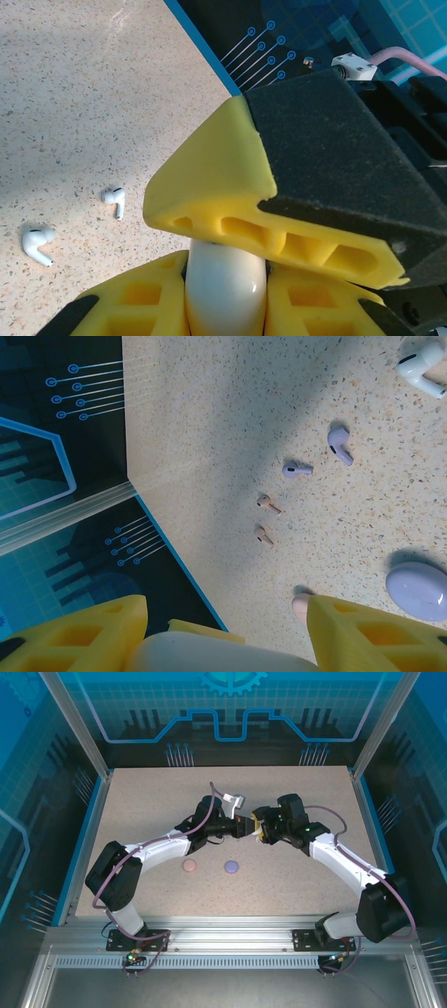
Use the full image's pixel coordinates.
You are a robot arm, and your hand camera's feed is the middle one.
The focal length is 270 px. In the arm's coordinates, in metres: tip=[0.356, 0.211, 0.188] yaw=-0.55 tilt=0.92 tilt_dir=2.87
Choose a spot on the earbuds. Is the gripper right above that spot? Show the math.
Earbuds: pixel (338, 444)
Where the gripper would land: (439, 452)
Gap right in the picture ~ -0.063 m
Gap up in the picture ~ -0.015 m (measured parallel to the ground, though from here the point appears above the landing spot)
Picture right, in the arm's axes = (cos(yaw), sin(yaw)) = (cos(-0.55), sin(-0.55)) = (0.853, -0.523)
Picture up, in the arm's axes = (-sin(yaw), cos(yaw)) = (0.523, 0.853)
Move = gap right * picture right + gap up * picture up = -0.063 * (0.853, -0.523) + (-0.015) * (0.523, 0.853) = (-0.062, 0.020) m
New position = tip + move = (0.356, 0.211) + (-0.062, 0.020) = (0.294, 0.231) m
Length of the move = sqrt((-0.062)**2 + 0.020**2) = 0.065 m
Lined up (within 0.02 m)? 0.065 >= 0.02, so no
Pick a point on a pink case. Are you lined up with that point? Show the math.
Pink case: pixel (301, 605)
Where the gripper would land: (439, 452)
Gap right in the picture ~ -0.052 m
Gap up in the picture ~ -0.230 m
Picture right, in the arm's axes = (cos(yaw), sin(yaw)) = (cos(-0.55), sin(-0.55)) = (0.853, -0.523)
Picture up, in the arm's axes = (-sin(yaw), cos(yaw)) = (0.523, 0.853)
Move = gap right * picture right + gap up * picture up = -0.052 * (0.853, -0.523) + (-0.230) * (0.523, 0.853) = (-0.165, -0.169) m
New position = tip + move = (0.356, 0.211) + (-0.165, -0.169) = (0.191, 0.042) m
Length of the move = sqrt((-0.165)**2 + (-0.169)**2) = 0.236 m
Lined up (within 0.02 m)? 0.236 >= 0.02, so no
